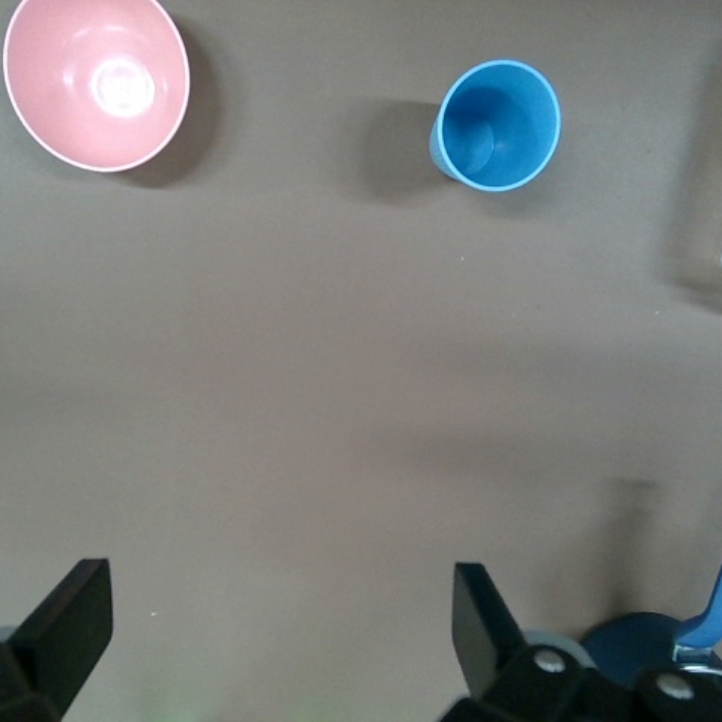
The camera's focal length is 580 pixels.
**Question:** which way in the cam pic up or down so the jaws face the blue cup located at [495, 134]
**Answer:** Direction: up.

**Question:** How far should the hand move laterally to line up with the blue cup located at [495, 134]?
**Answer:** Just about 15.6 cm to the right.

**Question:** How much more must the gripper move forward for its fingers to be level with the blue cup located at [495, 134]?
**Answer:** 34.8 cm forward.

